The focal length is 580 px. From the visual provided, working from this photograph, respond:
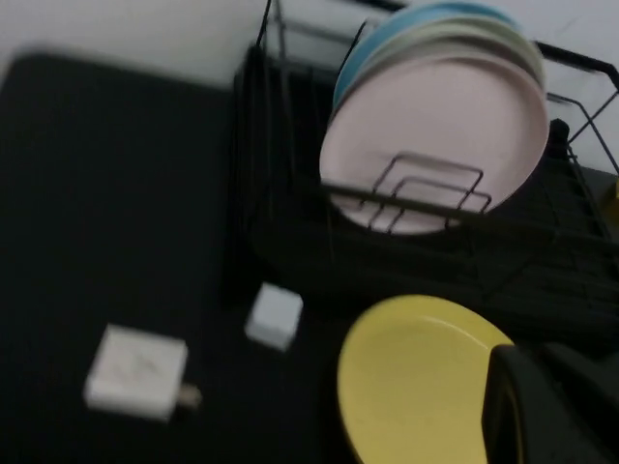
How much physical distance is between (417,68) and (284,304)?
21.7 cm

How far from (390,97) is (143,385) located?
0.970ft

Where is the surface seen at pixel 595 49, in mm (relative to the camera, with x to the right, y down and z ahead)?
(346, -229, 705)

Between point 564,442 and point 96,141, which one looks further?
point 96,141

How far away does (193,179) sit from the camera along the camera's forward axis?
56.4 centimetres

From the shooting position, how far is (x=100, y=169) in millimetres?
534

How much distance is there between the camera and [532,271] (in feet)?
1.983

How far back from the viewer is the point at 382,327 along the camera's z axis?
1.655ft

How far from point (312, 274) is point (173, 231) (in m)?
0.128

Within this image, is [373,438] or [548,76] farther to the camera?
[548,76]

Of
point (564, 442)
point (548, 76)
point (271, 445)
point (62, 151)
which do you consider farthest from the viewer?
point (548, 76)

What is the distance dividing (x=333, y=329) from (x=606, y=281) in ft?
1.097

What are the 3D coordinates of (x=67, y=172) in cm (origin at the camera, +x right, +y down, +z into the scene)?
(-21.0, -6.0, 51.8)

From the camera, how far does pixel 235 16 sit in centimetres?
63.5

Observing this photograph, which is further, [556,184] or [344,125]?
[556,184]

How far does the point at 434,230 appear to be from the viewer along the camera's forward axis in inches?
23.66

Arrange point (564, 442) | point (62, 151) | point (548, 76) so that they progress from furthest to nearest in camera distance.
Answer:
point (548, 76)
point (62, 151)
point (564, 442)

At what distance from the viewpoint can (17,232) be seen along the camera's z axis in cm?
46.0

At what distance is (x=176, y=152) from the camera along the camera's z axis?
0.582 metres

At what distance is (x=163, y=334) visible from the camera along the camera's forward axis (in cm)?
44.1

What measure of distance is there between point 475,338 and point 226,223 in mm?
250

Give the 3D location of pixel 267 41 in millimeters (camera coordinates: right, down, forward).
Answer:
(-44, -225, 663)

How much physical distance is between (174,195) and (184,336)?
15.2cm
